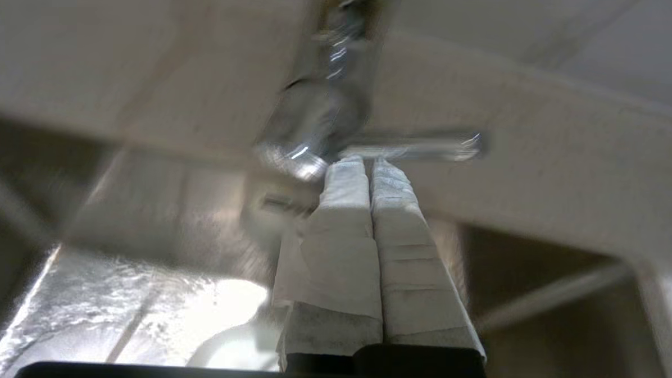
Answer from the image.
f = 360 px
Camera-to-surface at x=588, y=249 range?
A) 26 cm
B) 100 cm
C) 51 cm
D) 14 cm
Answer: A
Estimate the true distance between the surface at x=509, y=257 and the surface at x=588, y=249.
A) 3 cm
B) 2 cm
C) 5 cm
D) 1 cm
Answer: C
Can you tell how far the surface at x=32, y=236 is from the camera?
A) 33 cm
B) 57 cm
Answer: A
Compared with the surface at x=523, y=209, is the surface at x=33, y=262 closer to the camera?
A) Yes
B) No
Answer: B
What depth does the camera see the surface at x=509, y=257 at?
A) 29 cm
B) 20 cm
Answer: A
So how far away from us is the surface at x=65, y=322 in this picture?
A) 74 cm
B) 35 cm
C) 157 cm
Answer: B
